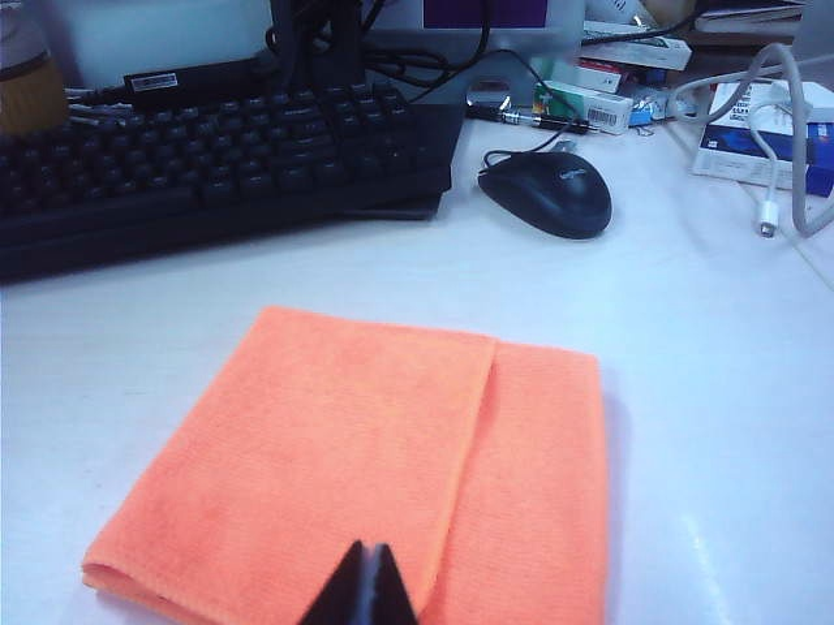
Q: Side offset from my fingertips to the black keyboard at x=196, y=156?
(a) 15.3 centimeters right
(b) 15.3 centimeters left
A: (b) 15.3 centimeters left
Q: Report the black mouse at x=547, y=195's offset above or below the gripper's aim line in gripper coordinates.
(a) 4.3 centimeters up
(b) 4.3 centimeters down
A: (b) 4.3 centimeters down
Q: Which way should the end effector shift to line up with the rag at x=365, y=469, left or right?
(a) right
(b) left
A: (b) left
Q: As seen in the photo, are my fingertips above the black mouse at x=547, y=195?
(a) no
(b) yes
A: (a) no
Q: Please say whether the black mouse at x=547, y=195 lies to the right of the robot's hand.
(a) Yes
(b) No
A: (a) Yes
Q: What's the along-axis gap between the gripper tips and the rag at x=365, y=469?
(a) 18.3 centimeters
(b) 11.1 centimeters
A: (b) 11.1 centimeters
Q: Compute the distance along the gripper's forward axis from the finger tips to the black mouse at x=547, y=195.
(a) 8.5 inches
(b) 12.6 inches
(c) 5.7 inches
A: (b) 12.6 inches
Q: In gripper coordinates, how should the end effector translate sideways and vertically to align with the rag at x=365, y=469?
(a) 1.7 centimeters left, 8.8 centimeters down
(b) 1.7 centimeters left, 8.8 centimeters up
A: (a) 1.7 centimeters left, 8.8 centimeters down
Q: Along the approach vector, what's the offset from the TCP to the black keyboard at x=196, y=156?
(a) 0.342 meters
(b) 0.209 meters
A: (a) 0.342 meters
